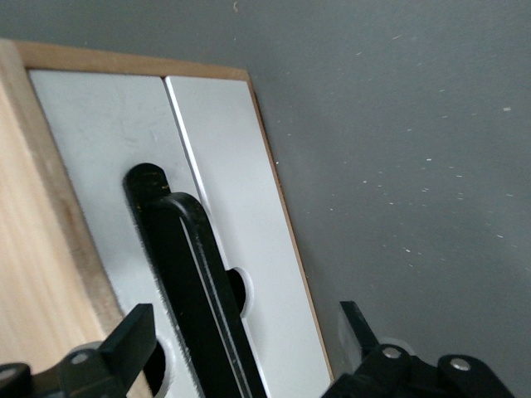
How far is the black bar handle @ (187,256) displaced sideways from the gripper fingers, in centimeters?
left by 3.4 cm
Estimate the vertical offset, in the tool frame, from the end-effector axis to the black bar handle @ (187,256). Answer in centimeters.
up by 3.2 cm
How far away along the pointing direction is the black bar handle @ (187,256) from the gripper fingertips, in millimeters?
14 mm
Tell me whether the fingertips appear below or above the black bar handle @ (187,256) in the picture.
below
